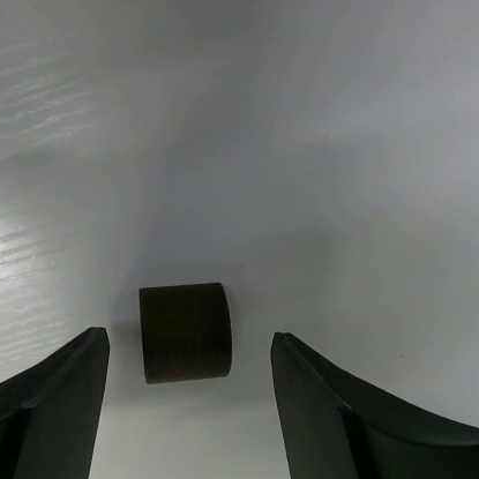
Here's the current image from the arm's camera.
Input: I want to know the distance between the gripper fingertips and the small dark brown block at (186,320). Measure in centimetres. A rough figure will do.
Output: 1 cm
